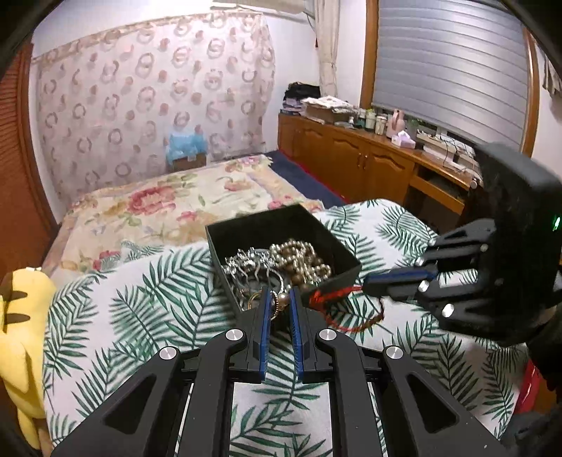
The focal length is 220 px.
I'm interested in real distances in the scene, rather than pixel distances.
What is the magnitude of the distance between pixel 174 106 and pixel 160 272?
74.03 inches

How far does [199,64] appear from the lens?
1324 millimetres

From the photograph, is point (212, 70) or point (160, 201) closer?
point (160, 201)

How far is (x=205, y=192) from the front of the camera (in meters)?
1.022

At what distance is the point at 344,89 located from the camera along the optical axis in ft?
5.465

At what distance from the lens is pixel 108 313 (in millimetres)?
189

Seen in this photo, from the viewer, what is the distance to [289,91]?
181.6 centimetres

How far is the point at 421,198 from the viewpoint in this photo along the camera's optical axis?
1.283 meters

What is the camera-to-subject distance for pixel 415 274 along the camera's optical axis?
0.138 meters

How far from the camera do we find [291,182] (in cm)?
114.7

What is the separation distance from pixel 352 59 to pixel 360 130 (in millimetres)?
844

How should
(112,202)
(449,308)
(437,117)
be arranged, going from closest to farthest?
(449,308), (112,202), (437,117)

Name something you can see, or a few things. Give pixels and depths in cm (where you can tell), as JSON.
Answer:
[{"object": "bead", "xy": [283, 297]}, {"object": "floral cover", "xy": [158, 200], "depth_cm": 94.0}, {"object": "black open box", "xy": [253, 220], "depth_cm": 26.3}, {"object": "round table", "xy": [141, 299], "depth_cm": 21.5}, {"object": "yellow plush toy", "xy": [21, 334]}, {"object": "pearl necklace", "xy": [302, 257]}]

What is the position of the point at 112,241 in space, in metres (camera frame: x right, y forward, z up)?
(-0.678, 0.679, -0.011)

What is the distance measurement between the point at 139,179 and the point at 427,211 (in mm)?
2428

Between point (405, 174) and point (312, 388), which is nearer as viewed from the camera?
point (312, 388)

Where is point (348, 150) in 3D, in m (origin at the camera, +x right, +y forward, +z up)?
(0.506, 1.449, 0.656)

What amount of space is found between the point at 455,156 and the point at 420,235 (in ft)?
4.296
